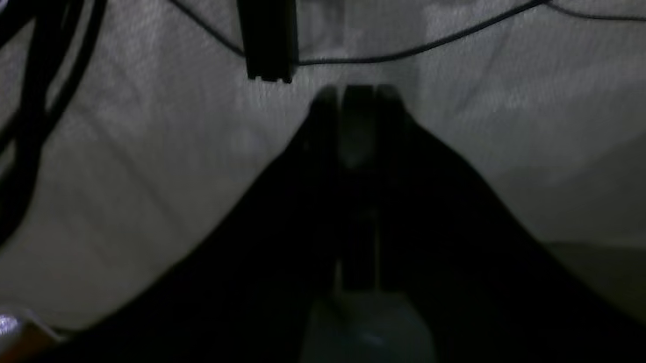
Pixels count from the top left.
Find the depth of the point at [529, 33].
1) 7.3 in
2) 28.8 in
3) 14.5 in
3
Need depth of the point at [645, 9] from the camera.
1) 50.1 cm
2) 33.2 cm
2
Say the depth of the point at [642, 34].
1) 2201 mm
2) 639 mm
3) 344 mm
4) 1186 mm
3
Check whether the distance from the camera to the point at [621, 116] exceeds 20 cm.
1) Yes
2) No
1
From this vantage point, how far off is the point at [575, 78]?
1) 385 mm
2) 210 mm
1
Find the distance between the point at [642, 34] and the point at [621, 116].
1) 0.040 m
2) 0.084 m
2
